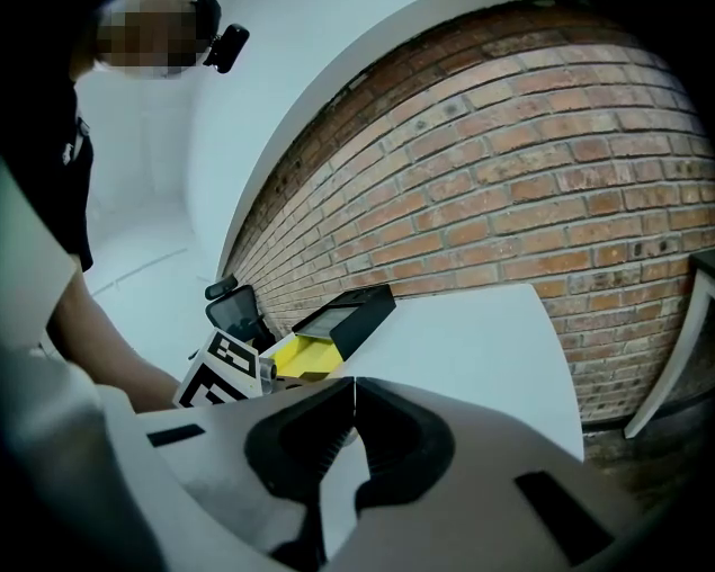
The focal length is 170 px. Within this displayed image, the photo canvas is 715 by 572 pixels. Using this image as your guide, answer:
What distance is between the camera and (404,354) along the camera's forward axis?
0.300 metres

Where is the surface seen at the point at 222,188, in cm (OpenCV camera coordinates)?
(-79.9, -58.2, 77.8)

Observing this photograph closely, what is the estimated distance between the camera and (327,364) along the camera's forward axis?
325mm

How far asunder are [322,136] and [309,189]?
20.1cm

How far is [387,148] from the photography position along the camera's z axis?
0.386m

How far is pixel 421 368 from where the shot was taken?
24.7 centimetres

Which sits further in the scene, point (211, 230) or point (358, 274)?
point (211, 230)

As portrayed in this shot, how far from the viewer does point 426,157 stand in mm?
346

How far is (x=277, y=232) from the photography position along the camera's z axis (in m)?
0.842

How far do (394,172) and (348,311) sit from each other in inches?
15.78

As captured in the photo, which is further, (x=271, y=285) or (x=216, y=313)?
(x=216, y=313)

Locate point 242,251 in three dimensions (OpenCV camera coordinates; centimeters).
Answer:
(-97.3, -29.6, 127.6)

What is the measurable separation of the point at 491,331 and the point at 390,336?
211 millimetres

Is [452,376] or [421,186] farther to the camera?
[421,186]

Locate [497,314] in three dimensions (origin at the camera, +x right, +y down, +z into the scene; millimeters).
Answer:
(271, 54, 274)

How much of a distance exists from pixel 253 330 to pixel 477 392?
5.238ft

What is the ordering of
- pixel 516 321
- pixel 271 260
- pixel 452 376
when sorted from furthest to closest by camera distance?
pixel 271 260 > pixel 516 321 > pixel 452 376

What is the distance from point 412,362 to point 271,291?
117.7 centimetres

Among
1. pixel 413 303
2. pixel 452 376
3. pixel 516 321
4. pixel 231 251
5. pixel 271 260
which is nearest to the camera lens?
pixel 452 376

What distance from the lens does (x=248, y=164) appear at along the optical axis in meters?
0.544

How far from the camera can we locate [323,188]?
0.562 metres

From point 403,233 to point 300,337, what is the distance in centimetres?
42.7

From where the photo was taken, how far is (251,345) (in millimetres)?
1211
